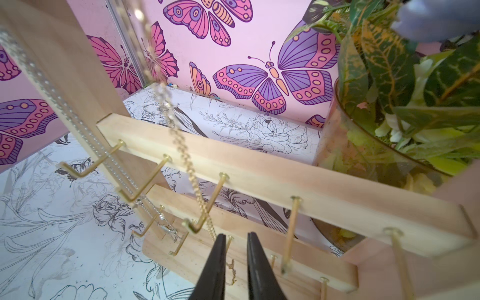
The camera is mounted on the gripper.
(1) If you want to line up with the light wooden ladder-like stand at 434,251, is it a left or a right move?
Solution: right
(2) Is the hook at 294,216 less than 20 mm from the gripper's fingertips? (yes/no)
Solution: No
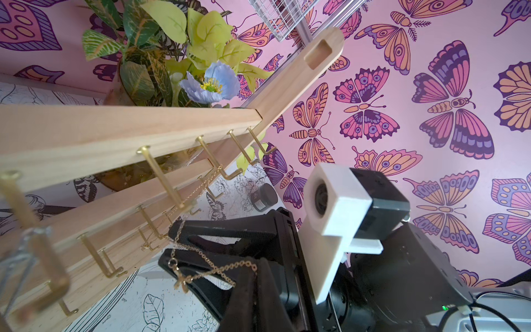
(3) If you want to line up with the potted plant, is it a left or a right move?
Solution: left
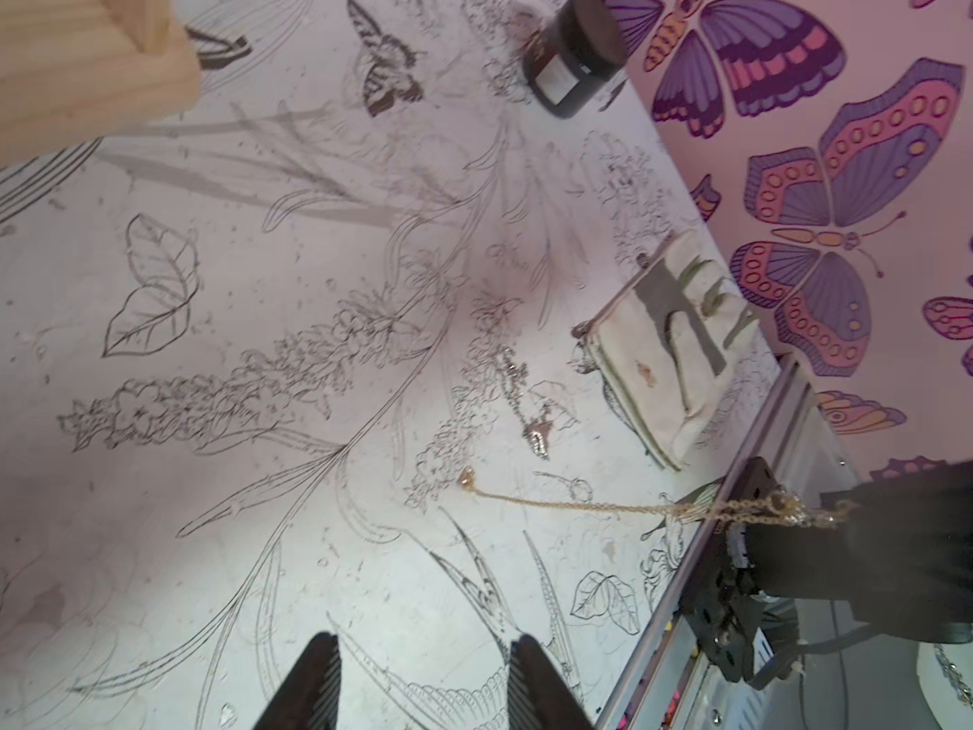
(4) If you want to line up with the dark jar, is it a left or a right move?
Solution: right
